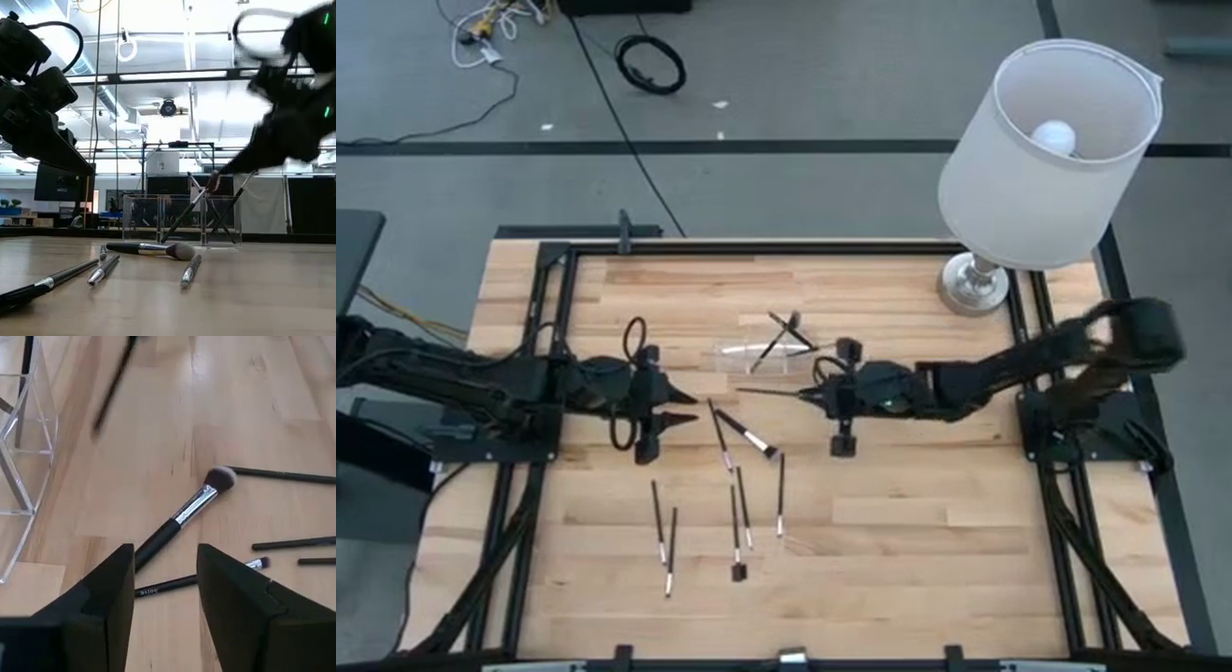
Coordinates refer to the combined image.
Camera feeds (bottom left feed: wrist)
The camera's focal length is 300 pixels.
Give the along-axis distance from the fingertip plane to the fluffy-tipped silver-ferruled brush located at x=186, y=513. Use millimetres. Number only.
116
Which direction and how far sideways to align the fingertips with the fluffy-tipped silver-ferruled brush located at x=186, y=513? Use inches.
right: 1.0
